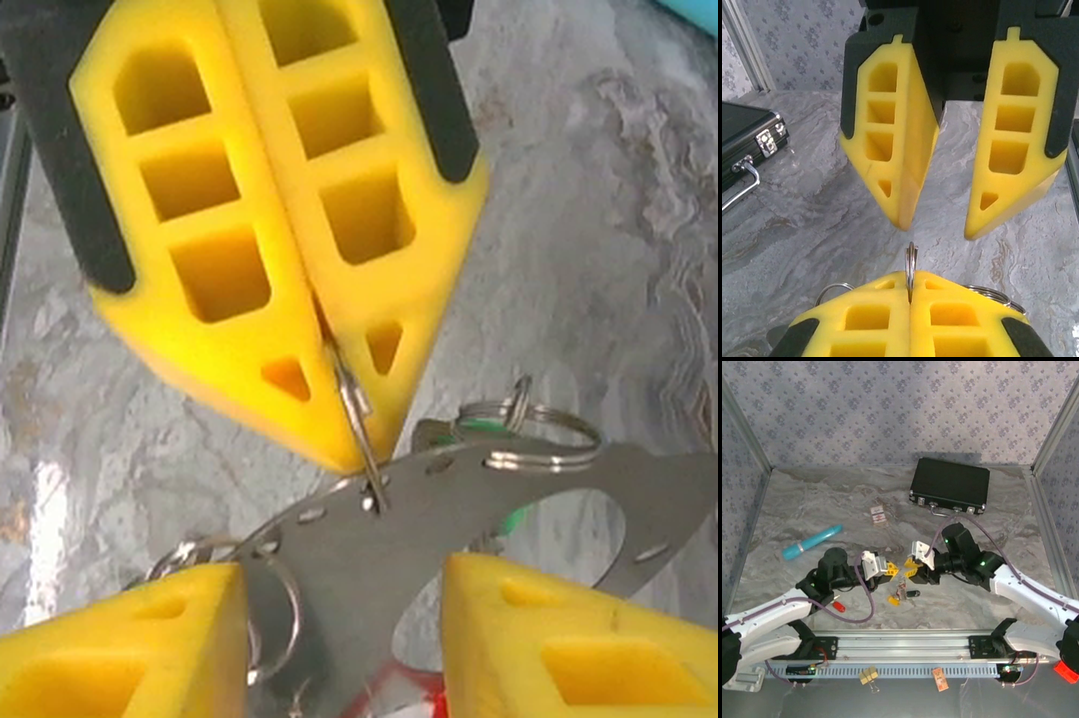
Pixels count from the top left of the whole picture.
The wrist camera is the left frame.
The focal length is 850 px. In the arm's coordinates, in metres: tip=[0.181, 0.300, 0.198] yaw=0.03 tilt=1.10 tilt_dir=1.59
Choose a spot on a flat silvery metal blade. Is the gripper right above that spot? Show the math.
Flat silvery metal blade: pixel (391, 561)
Spot straight below the gripper: (343, 678)
Offset right in the picture ≈ 0.006 m
Offset up in the picture ≈ 0.011 m
Picture right, in the arm's axes = (cos(yaw), sin(yaw)) = (cos(0.03), sin(0.03)) = (1.000, 0.030)
Picture up, in the arm's axes = (-sin(yaw), cos(yaw)) = (-0.030, 1.000)
Move = offset right × picture right + offset up × picture up = 0.006 × (1.000, 0.030) + 0.011 × (-0.030, 1.000) = (0.006, 0.011) m
Goal = tip + move = (0.181, 0.300) + (0.006, 0.011) = (0.187, 0.311) m
Length of the move = √(0.006² + 0.011²) = 0.013 m
Lined up (within 0.02 m)? 0.013 < 0.02, so yes
